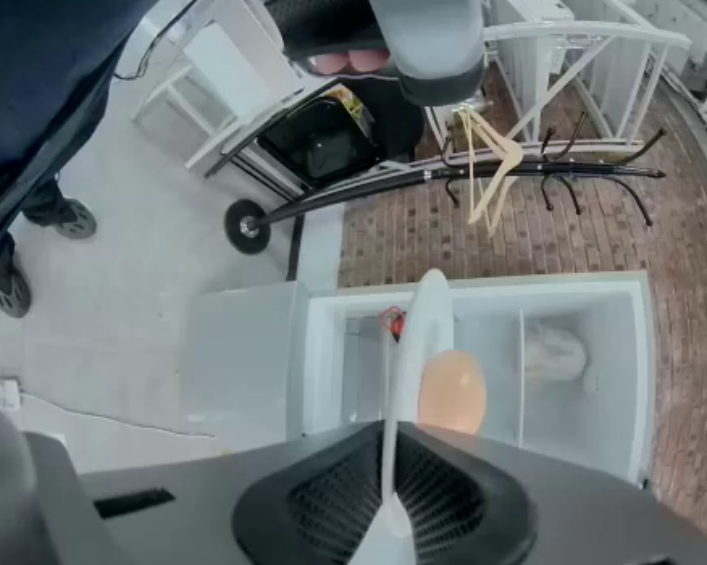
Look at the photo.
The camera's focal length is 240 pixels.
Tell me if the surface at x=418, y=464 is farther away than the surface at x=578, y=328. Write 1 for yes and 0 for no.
0
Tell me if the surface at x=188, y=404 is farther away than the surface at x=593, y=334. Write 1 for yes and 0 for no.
1
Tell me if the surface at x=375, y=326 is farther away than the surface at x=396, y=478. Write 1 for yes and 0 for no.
1
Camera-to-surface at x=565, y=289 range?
approximately 37.3 centimeters
